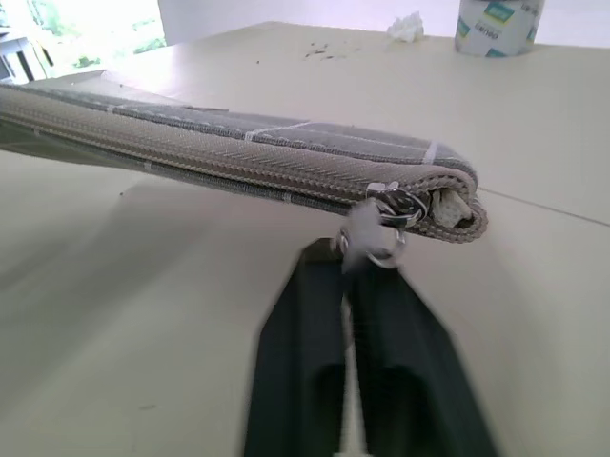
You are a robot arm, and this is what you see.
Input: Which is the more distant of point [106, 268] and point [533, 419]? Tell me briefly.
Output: That would be point [106, 268].
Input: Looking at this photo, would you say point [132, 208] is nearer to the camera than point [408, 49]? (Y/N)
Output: Y.
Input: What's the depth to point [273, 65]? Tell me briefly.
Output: 48.8 cm.
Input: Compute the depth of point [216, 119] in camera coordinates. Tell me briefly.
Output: Approximately 10.3 cm.
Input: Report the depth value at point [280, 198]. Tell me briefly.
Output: Roughly 9.1 cm.
